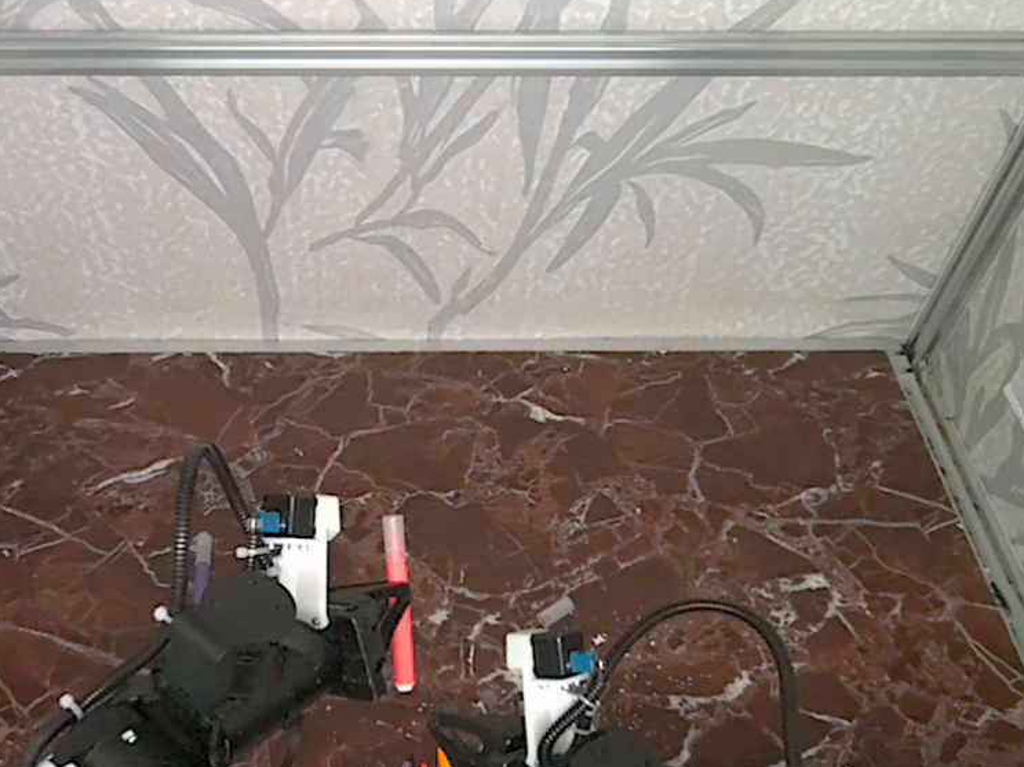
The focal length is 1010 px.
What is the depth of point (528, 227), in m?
1.157
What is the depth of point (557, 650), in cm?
69.3
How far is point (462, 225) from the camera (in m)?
1.154
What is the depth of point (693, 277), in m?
1.216
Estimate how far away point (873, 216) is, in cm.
115.1
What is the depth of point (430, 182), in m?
1.109
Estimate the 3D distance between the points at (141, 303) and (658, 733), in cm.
75.8
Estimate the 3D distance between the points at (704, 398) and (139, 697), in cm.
80.1
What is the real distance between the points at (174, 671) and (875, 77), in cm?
89.7
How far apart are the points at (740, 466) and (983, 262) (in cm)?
35.8
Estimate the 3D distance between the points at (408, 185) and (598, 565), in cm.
45.8
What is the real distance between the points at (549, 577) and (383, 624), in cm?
33.6
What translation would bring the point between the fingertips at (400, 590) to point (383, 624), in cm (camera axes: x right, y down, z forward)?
-1.2, 2.1, -2.8
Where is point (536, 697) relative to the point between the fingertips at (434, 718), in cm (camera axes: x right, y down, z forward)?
6.8, -3.6, -7.8
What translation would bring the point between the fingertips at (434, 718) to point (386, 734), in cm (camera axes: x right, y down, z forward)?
-3.8, 5.6, 14.5
